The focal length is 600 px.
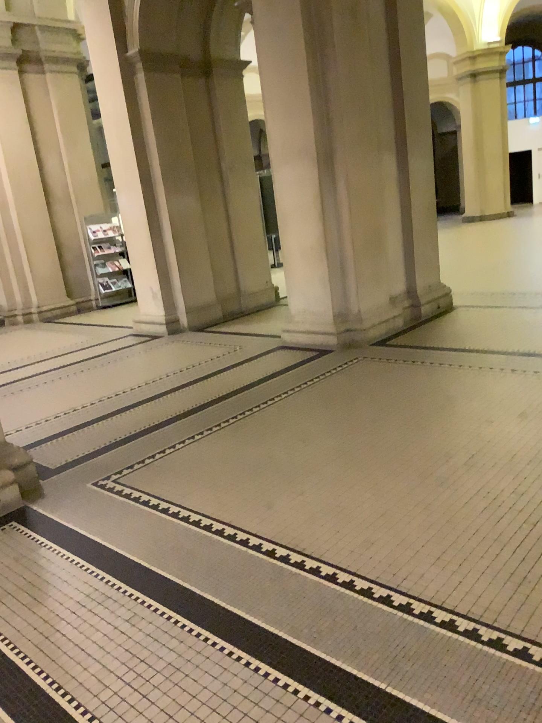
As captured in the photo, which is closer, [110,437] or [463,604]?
[463,604]

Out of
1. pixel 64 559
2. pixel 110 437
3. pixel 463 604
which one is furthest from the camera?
pixel 110 437

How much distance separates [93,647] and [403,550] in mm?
1199

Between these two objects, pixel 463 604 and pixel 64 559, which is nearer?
pixel 463 604

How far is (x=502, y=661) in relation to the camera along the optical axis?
5.81ft

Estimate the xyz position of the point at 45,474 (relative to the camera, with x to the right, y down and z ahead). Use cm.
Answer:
(-135, 72, 359)

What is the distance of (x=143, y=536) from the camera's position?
8.97 ft

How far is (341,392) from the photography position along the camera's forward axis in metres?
4.33

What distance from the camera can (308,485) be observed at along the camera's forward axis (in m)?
3.03

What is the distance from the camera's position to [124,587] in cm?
238

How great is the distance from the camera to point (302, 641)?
197 centimetres

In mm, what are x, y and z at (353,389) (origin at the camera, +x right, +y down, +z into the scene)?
(604, 263, 4352)

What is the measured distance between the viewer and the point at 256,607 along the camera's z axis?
7.09 feet

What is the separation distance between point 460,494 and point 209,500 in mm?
1214

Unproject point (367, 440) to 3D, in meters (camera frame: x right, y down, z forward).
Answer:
(0.56, 0.50, 3.46)

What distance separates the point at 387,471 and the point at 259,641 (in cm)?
128

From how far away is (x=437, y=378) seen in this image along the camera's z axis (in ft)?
14.3

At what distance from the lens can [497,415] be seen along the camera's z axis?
11.7ft

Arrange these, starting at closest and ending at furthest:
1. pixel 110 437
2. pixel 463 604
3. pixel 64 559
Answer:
pixel 463 604, pixel 64 559, pixel 110 437

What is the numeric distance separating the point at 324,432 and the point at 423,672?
1963 millimetres

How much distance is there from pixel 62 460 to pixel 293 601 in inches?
83.8

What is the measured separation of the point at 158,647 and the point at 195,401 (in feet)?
8.59
